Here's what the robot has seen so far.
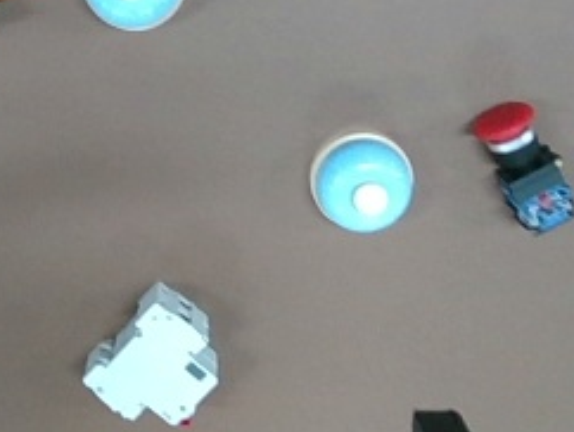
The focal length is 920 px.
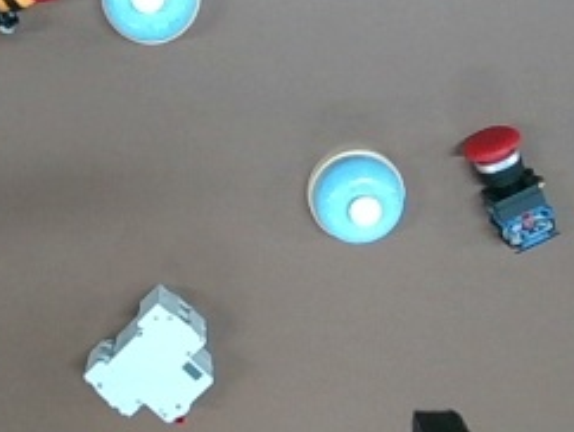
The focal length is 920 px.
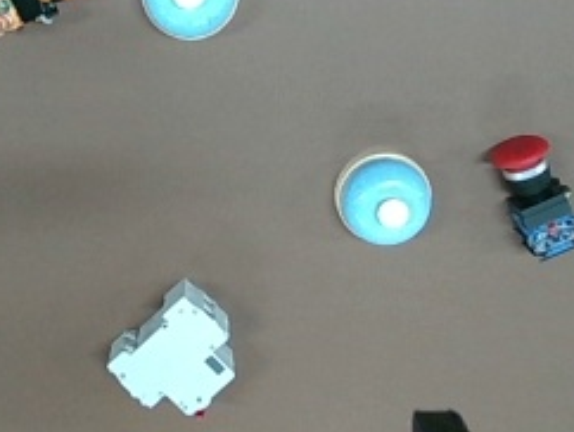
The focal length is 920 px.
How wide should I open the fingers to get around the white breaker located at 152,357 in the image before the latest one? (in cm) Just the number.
8.4
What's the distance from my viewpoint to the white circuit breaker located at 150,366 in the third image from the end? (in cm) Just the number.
57.9
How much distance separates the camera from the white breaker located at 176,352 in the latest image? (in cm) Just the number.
61.2
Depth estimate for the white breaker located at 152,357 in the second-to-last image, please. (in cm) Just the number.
60.6
